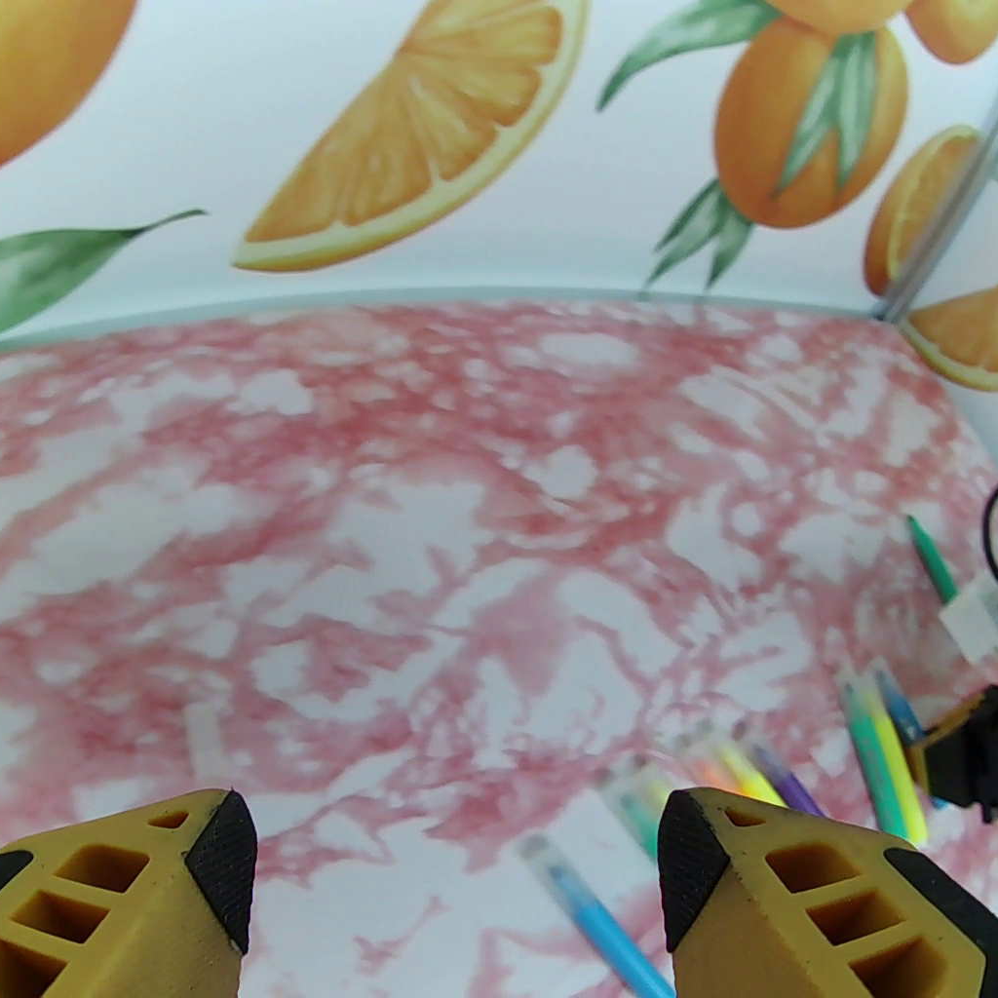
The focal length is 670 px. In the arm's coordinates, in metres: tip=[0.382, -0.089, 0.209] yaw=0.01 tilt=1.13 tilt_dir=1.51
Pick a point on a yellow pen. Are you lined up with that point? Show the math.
Yellow pen: at (901, 778)
Spot straight below the gripper: (348, 885)
Error right in the picture ≈ 0.333 m
Error up in the picture ≈ 0.024 m
Picture right, in the arm's axes = (cos(yaw), sin(yaw)) = (cos(0.01), sin(0.01)) = (1.000, 0.010)
Picture up, in the arm's axes = (-sin(yaw), cos(yaw)) = (-0.010, 1.000)
Move = error right * picture right + error up * picture up = 0.333 * (1.000, 0.010) + 0.024 * (-0.010, 1.000) = (0.333, 0.027) m
Target = tip + move = (0.382, -0.089) + (0.333, 0.027) = (0.715, -0.062) m
Length of the move = sqrt(0.333^2 + 0.027^2) = 0.334 m
Lined up (within 0.02 m)? 0.334 >= 0.02, so no
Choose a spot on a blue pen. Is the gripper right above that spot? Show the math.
Blue pen: at (545, 861)
Spot straight below the gripper: (348, 885)
Error right in the picture ≈ 0.091 m
Error up in the picture ≈ 0.011 m
Picture right, in the arm's axes = (cos(yaw), sin(yaw)) = (cos(0.01), sin(0.01)) = (1.000, 0.010)
Picture up, in the arm's axes = (-sin(yaw), cos(yaw)) = (-0.010, 1.000)
Move = error right * picture right + error up * picture up = 0.091 * (1.000, 0.010) + 0.011 * (-0.010, 1.000) = (0.091, 0.012) m
Target = tip + move = (0.382, -0.089) + (0.091, 0.012) = (0.473, -0.077) m
Length of the move = sqrt(0.091^2 + 0.012^2) = 0.092 m
Lined up (within 0.02 m)? 0.092 >= 0.02, so no
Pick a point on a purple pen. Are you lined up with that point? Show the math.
Purple pen: at (784, 781)
Spot straight below the gripper: (348, 885)
Error right in the picture ≈ 0.231 m
Error up in the picture ≈ 0.038 m
Picture right, in the arm's axes = (cos(yaw), sin(yaw)) = (cos(0.01), sin(0.01)) = (1.000, 0.010)
Picture up, in the arm's axes = (-sin(yaw), cos(yaw)) = (-0.010, 1.000)
Move = error right * picture right + error up * picture up = 0.231 * (1.000, 0.010) + 0.038 * (-0.010, 1.000) = (0.231, 0.040) m
Target = tip + move = (0.382, -0.089) + (0.231, 0.040) = (0.613, -0.049) m
Length of the move = sqrt(0.231^2 + 0.040^2) = 0.234 m
Lined up (within 0.02 m)? 0.234 >= 0.02, so no
